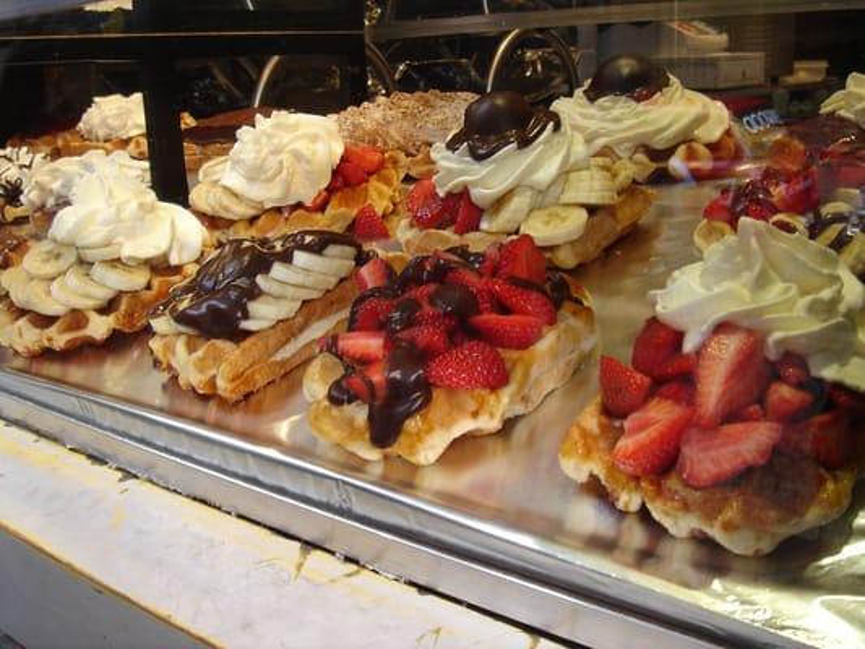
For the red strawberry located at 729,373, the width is 2.7 cm.
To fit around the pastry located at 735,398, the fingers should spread 10.1 cm.
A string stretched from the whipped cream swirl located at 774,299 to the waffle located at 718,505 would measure 8.6 cm.
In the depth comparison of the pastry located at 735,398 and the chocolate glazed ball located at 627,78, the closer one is the pastry.
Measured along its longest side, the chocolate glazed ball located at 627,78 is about 4.1 cm.
